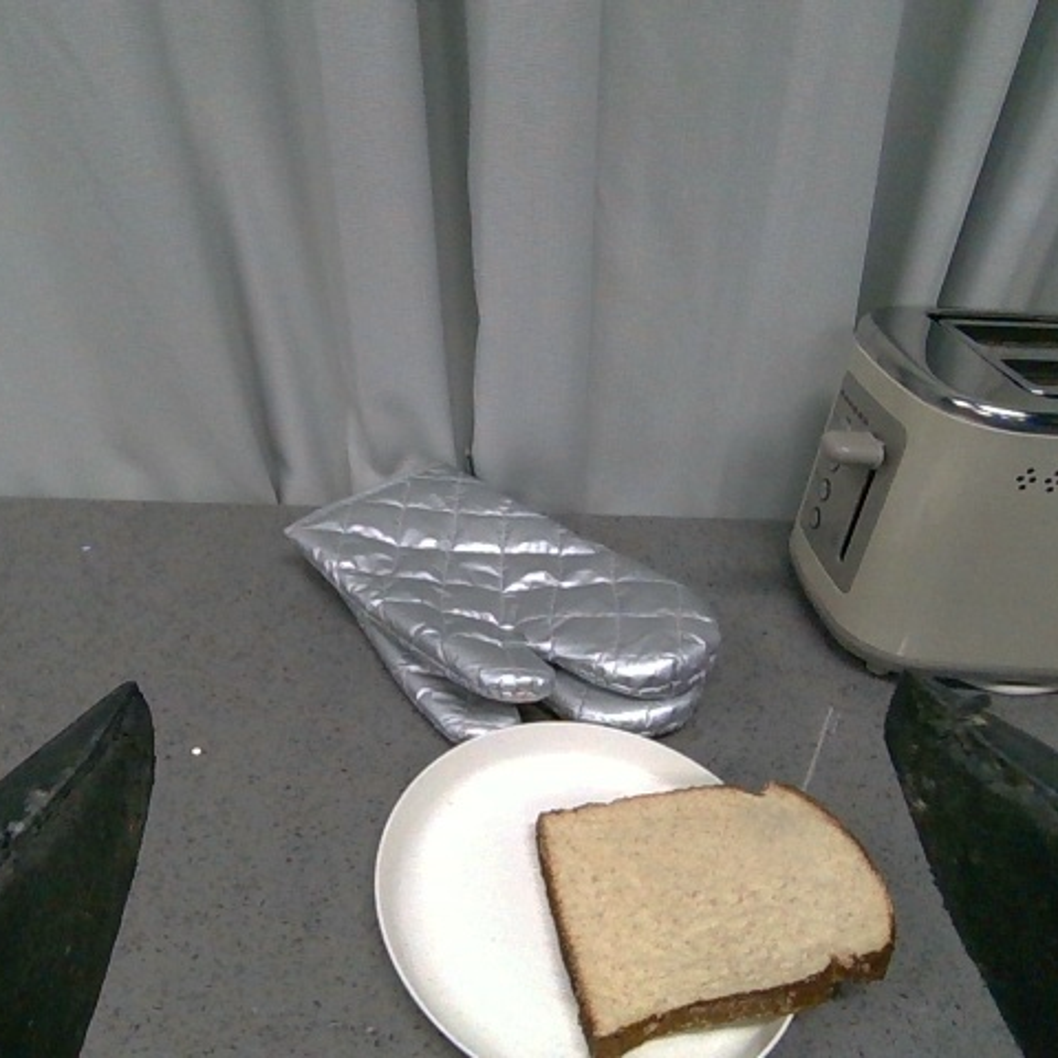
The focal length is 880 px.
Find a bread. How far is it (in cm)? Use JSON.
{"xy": [708, 904], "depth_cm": 37.6}
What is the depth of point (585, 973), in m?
0.358
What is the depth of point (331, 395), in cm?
64.8
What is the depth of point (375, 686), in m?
0.521
